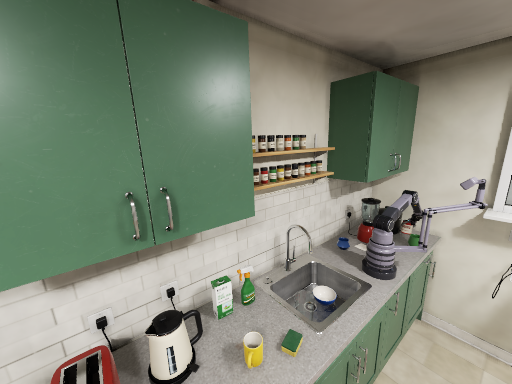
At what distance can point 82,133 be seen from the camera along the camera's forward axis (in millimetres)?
522

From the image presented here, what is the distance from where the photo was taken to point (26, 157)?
471 millimetres

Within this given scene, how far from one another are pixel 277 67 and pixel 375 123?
752 millimetres

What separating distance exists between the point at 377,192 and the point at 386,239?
1.10 meters

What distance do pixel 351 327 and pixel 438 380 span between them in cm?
132.6

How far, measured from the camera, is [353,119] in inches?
59.29

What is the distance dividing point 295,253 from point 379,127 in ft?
3.58

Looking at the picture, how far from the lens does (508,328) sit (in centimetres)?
167.4

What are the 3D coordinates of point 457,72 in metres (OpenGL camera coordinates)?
(1.565, 0.928, -1.658)

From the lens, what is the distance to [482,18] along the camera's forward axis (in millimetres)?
1201

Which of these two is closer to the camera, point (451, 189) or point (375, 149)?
point (375, 149)

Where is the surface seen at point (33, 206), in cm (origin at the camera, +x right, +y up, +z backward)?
(-51.0, -3.3, -49.0)

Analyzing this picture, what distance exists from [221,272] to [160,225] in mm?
691

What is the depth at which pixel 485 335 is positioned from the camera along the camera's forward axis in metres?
1.79

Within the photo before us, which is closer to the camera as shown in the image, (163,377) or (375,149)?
(163,377)

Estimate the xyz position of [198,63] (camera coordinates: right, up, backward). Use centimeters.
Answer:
(-17.9, 40.0, -66.4)

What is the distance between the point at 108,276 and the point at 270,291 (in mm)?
839

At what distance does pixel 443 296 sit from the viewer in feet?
6.47

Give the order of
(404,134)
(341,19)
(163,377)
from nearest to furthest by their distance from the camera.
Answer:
(163,377) → (341,19) → (404,134)

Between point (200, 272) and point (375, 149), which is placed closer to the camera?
point (200, 272)

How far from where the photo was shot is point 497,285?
155.4cm

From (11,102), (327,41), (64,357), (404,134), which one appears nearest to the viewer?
(11,102)

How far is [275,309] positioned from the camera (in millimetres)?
1146
